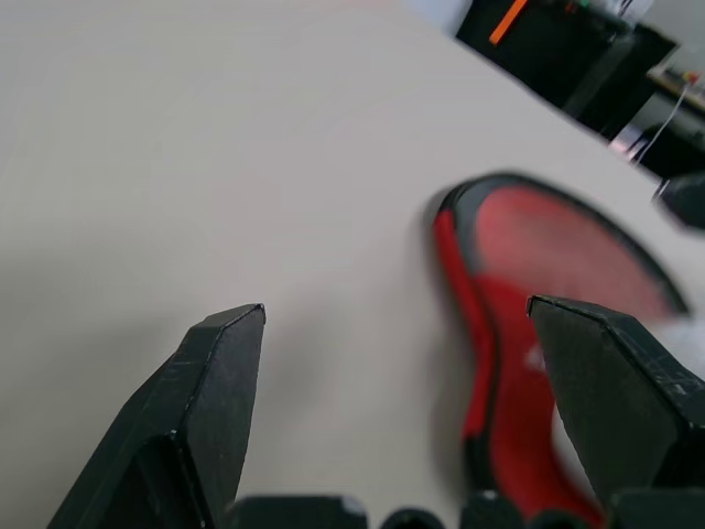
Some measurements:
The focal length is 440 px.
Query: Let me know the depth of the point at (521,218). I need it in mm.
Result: 279 mm
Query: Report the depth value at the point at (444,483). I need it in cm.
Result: 14.8 cm
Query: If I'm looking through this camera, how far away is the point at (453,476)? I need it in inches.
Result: 5.9 in
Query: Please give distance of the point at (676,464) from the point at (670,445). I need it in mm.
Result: 3 mm
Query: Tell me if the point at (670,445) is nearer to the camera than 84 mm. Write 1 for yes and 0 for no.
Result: 1
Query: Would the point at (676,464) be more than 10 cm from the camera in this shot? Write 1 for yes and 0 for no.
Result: 0
